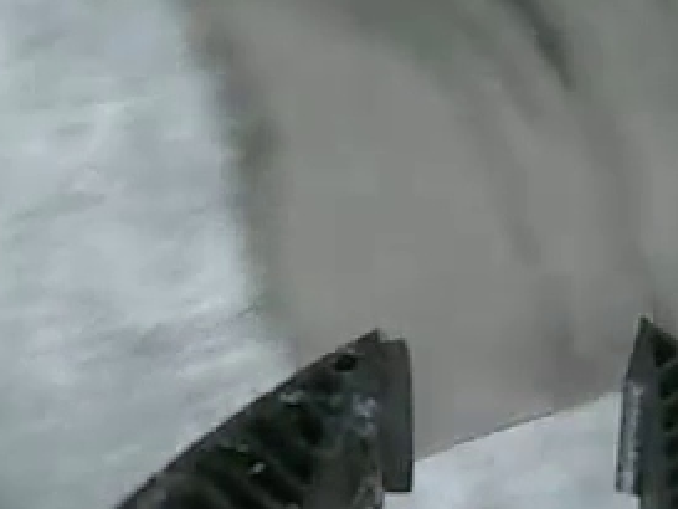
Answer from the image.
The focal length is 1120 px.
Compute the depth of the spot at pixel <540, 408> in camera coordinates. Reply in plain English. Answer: The depth is 9.9 in.
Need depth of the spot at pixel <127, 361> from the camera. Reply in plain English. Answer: The camera is 9.8 in from the spot at pixel <127, 361>.
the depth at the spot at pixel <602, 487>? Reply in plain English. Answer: Estimated at 10.3 in.
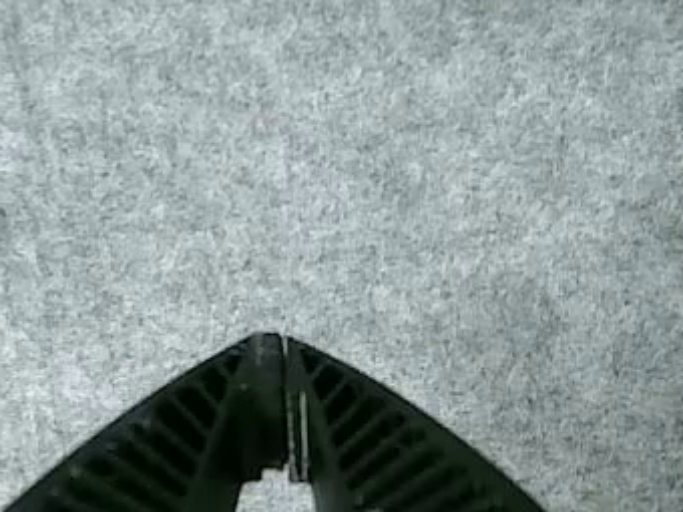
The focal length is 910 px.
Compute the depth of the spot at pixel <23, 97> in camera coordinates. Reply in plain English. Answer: The depth is 7.8 in.
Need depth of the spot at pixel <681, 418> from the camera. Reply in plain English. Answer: The camera is 9.3 in from the spot at pixel <681, 418>.
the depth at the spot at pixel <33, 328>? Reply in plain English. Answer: Estimated at 8.8 in.
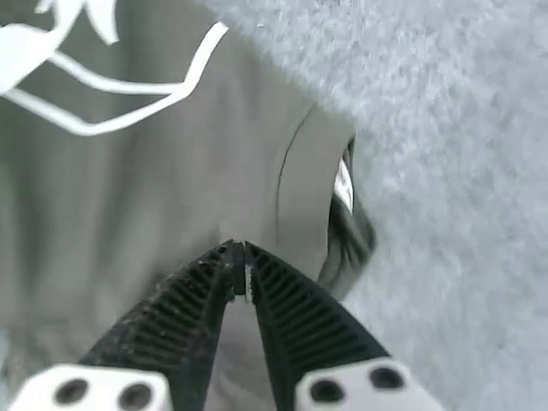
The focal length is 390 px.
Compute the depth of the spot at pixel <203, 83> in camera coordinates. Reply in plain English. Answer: The depth is 6.2 in.
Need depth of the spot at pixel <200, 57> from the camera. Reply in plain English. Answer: The camera is 6.1 in from the spot at pixel <200, 57>.
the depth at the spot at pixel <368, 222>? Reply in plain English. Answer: Estimated at 7.4 in.
